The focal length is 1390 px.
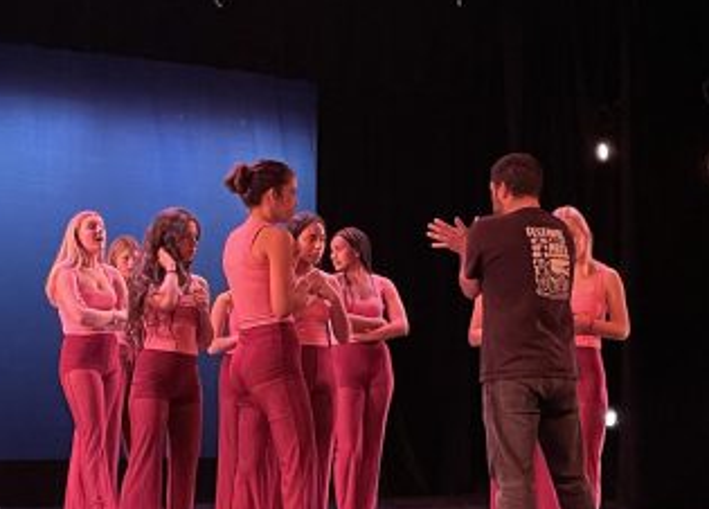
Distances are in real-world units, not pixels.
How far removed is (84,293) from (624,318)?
283 centimetres

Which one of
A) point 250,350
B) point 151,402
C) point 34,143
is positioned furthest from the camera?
point 34,143

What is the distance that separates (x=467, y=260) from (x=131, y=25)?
526 cm

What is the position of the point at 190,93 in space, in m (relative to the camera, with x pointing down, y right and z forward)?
(-1.19, -1.21, 10.21)

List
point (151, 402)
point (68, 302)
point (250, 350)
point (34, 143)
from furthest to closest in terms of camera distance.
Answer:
point (34, 143) → point (68, 302) → point (151, 402) → point (250, 350)

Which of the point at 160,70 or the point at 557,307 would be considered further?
the point at 160,70

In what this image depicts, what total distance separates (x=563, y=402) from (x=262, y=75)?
19.6 ft

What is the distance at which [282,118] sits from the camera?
415 inches

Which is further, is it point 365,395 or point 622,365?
point 622,365

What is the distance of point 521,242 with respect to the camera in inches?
194

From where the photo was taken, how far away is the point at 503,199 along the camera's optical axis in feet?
16.7

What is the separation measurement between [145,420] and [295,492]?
1.22m

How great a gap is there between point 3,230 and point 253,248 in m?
5.12

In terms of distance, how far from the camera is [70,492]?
286 inches

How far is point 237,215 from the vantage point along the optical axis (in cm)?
1036

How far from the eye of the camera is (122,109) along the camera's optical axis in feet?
32.7

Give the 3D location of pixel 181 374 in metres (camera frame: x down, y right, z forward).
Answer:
(0.50, -0.73, 5.81)

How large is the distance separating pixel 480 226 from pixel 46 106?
214 inches

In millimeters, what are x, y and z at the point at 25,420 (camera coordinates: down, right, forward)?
(1136, -2256, 9485)

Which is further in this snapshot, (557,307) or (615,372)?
(615,372)

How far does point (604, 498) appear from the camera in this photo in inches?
418

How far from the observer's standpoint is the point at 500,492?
4.91 metres

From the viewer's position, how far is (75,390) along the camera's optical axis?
722cm
